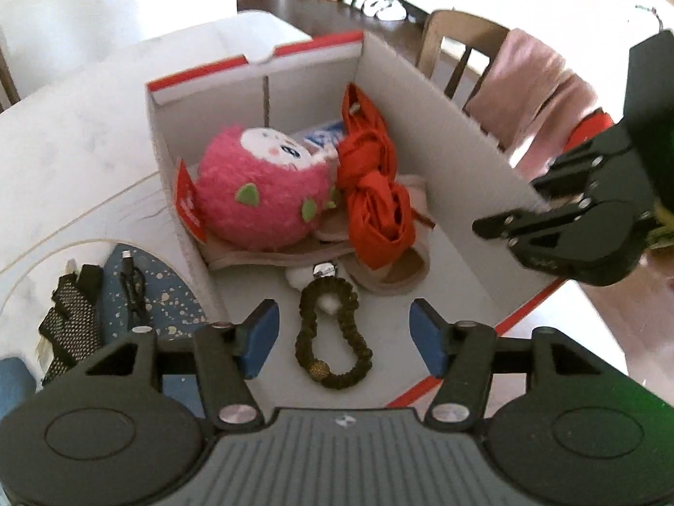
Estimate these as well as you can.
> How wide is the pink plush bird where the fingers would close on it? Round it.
4 inches.
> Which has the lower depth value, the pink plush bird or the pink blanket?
The pink plush bird.
